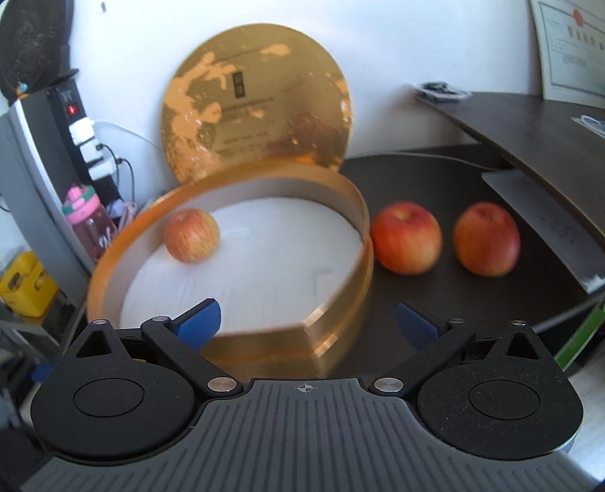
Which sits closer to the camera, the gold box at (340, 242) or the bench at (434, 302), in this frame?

The bench.

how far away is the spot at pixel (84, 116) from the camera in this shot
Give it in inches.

17.8 inches.

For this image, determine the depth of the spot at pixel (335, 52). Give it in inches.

18.1 inches.

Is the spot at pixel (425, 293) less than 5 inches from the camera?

No.

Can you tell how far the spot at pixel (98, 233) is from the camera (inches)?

14.5 inches.

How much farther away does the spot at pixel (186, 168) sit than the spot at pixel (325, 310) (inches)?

11.3 inches.

